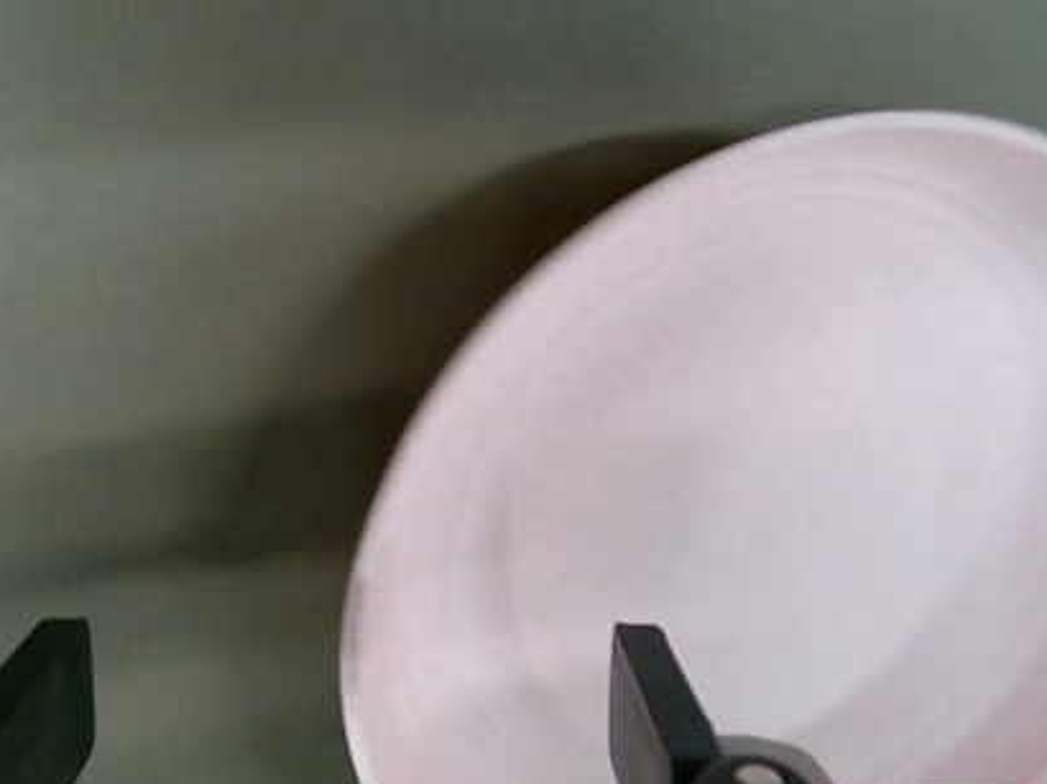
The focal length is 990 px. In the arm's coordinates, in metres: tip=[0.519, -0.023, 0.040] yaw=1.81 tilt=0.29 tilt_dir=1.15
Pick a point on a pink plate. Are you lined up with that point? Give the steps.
Pink plate: at (849, 409)
Where the gripper would land: (306, 545)
Offset right in the picture: about 0.128 m
Offset up in the picture: about 0.020 m
Picture right, in the arm's axes = (cos(yaw), sin(yaw)) = (cos(1.81), sin(1.81)) = (-0.237, 0.972)
Picture up, in the arm's axes = (-sin(yaw), cos(yaw)) = (-0.972, -0.237)
Move = offset right * picture right + offset up * picture up = 0.128 * (-0.237, 0.972) + 0.020 * (-0.972, -0.237) = (-0.050, 0.120) m
New position = tip + move = (0.519, -0.023) + (-0.050, 0.120) = (0.469, 0.097) m
Distance to move = sqrt((-0.050)^2 + 0.120^2) = 0.130 m
Lined up (within 0.02 m)? 0.130 >= 0.02, so no
